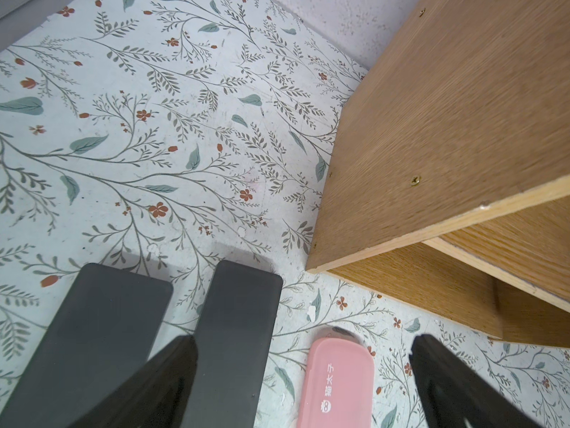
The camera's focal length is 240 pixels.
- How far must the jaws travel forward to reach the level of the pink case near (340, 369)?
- The pink case near (340, 369): 0.090 m.
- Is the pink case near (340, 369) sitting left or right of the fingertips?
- The pink case near (340, 369)? right.
